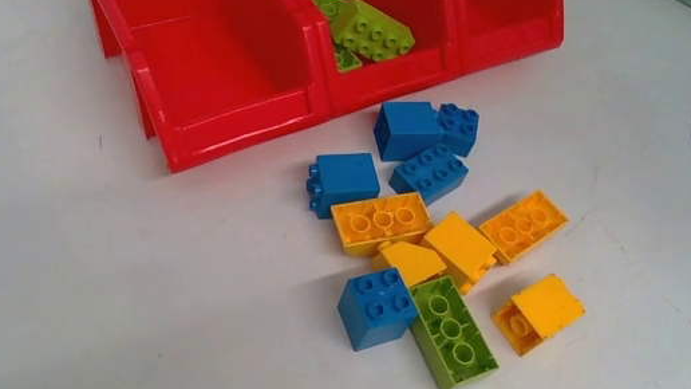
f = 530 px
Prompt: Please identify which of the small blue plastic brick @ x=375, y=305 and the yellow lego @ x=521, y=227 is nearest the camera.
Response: The small blue plastic brick

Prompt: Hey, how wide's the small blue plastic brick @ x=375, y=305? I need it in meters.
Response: Around 0.042 m

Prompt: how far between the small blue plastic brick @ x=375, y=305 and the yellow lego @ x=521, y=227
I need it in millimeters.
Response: Around 138 mm

